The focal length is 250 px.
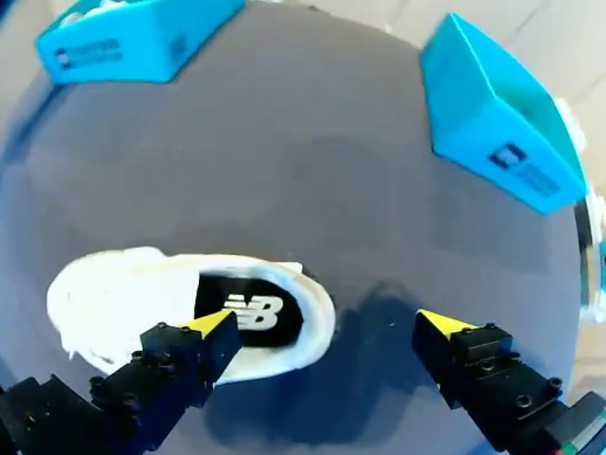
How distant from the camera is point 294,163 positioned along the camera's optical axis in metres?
0.276

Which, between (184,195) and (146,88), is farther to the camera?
(146,88)

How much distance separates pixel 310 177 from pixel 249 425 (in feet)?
0.934

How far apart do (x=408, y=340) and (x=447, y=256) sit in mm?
121

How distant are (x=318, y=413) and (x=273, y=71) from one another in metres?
0.443

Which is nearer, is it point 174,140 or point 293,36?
point 174,140

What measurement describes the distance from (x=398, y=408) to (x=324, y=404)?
0.310 ft

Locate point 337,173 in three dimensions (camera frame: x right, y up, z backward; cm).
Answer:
(4.0, 6.3, -28.2)

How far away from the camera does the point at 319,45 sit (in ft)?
1.142

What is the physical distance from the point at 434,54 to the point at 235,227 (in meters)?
0.459

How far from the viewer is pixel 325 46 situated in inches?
13.75

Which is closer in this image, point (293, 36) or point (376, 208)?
point (376, 208)

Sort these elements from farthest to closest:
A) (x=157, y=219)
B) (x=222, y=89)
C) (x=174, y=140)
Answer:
(x=222, y=89), (x=174, y=140), (x=157, y=219)

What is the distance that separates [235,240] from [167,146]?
146 millimetres

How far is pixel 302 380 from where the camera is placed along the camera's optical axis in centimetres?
21.7

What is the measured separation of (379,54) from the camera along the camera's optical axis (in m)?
0.372

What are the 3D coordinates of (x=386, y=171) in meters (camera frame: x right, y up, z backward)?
(0.106, 0.072, -0.296)

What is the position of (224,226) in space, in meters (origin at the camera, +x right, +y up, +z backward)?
(-0.081, 0.001, -0.245)

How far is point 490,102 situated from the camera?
0.198m

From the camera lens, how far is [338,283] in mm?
249

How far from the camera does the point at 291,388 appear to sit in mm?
213

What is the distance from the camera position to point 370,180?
0.287 metres

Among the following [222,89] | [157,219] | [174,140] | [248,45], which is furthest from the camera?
[248,45]
